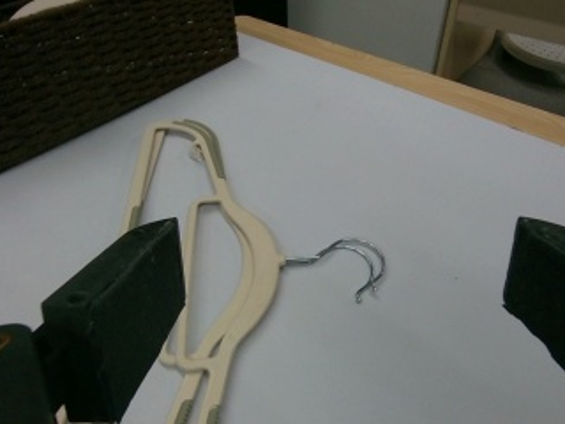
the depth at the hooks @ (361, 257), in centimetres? 30.0 centimetres.
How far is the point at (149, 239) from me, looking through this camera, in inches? 3.4 inches.
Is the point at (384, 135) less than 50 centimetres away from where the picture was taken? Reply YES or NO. YES.
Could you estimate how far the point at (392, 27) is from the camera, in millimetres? 1499 millimetres.
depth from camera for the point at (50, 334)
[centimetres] 6.5 centimetres.
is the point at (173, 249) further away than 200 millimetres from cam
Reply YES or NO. NO.
